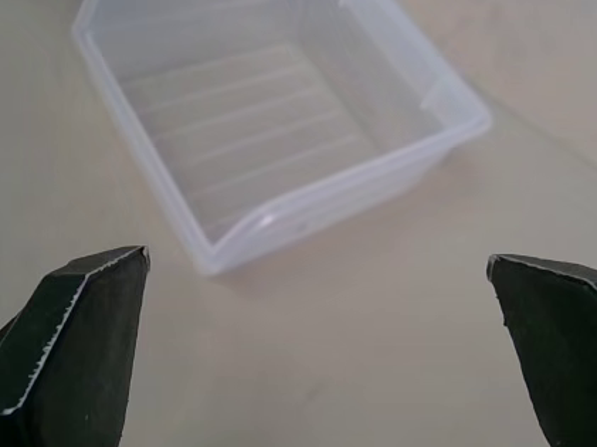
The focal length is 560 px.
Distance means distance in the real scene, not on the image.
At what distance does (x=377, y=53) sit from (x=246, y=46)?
68 millimetres

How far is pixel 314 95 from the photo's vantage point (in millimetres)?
274

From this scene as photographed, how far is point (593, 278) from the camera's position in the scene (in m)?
0.079

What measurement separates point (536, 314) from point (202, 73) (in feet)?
0.672

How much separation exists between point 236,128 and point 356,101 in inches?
2.58

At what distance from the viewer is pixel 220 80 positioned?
25.9cm

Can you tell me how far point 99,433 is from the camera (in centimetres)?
7.5

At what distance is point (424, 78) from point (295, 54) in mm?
66

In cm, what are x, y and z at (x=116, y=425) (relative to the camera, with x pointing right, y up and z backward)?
(-2.7, -3.0, -8.3)

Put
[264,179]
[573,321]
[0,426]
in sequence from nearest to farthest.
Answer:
[0,426], [573,321], [264,179]

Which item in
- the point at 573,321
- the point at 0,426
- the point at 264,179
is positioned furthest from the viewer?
the point at 264,179

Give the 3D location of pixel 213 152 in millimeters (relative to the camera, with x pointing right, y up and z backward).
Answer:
(-36, 30, -235)

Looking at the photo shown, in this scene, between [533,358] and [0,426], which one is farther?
[533,358]

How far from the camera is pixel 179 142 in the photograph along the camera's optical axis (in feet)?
0.758

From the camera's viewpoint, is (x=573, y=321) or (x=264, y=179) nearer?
(x=573, y=321)

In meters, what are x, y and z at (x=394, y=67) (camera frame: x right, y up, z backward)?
(0.048, 0.079, -0.283)

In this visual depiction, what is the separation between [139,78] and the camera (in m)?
0.239

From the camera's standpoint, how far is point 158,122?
0.232m

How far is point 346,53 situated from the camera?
0.288 metres

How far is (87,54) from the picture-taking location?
0.229m

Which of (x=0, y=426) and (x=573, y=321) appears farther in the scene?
(x=573, y=321)

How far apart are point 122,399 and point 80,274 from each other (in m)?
0.023

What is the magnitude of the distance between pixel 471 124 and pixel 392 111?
4.0 cm
